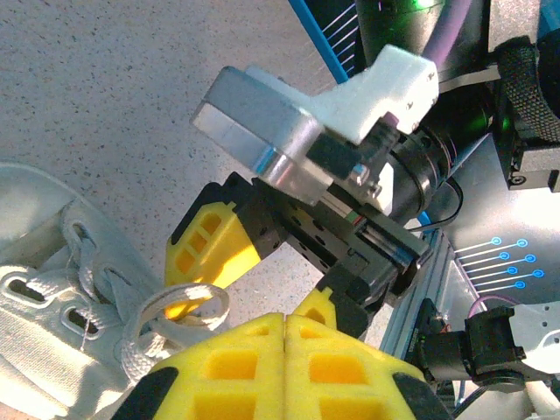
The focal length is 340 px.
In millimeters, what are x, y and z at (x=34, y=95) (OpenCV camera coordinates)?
(-180, -83, 247)

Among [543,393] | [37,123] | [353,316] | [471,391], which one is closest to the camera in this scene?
[353,316]

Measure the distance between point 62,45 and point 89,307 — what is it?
0.229m

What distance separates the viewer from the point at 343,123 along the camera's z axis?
0.091 meters

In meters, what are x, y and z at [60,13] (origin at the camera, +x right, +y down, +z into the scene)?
(-0.185, -0.165, 0.284)

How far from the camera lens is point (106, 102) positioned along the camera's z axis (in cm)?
28.6

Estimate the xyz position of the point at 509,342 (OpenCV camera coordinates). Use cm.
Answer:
(26.5, 15.3, 38.8)

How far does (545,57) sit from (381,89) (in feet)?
0.425

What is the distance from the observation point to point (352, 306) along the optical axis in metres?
0.130

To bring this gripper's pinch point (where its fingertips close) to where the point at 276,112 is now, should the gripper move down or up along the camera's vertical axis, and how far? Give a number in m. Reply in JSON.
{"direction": "up", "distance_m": 0.062}

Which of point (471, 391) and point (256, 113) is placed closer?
point (256, 113)

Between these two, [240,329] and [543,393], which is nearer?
[240,329]

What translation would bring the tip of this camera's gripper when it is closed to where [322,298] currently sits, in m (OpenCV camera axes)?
(0.015, 0.001, 0.041)

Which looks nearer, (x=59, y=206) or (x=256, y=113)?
(x=256, y=113)

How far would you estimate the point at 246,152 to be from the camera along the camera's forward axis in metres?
0.098

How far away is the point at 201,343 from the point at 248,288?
256mm

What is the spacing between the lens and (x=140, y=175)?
28.5 cm

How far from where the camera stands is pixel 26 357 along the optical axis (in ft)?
0.532

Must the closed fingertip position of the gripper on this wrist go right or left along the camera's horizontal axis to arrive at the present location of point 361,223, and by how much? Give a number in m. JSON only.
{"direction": "right", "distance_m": 0.034}

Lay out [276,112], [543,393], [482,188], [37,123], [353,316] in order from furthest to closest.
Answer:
[482,188], [543,393], [37,123], [353,316], [276,112]

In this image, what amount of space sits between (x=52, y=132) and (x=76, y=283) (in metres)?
0.137

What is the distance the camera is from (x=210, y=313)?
176 millimetres

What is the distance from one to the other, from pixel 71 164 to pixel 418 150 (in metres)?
0.237

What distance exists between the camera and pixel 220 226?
163 mm

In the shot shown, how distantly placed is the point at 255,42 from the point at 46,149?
1.104 feet

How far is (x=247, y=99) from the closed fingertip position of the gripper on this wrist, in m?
0.068

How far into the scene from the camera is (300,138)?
0.301ft
